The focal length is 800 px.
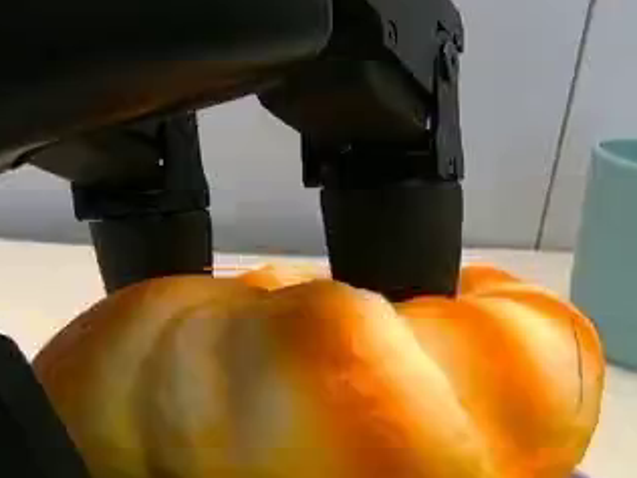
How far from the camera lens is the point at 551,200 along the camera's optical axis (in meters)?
0.500

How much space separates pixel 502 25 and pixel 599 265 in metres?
0.160

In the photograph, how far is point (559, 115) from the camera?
18.76 inches

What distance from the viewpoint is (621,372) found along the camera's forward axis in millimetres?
369

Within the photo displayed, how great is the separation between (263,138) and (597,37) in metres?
0.203

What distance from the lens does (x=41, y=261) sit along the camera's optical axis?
43.3cm

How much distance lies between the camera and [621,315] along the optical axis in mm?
364

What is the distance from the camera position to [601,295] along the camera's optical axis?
37.0cm

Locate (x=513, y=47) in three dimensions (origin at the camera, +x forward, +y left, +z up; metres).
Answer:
(0.456, -0.112, 0.110)

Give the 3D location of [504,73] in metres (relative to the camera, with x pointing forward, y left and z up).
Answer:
(0.463, -0.109, 0.097)

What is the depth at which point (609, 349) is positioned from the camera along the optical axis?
37.3cm

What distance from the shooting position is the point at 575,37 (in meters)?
0.457

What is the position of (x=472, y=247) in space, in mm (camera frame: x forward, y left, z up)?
(508, -99, -5)

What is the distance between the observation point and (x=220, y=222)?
0.487m
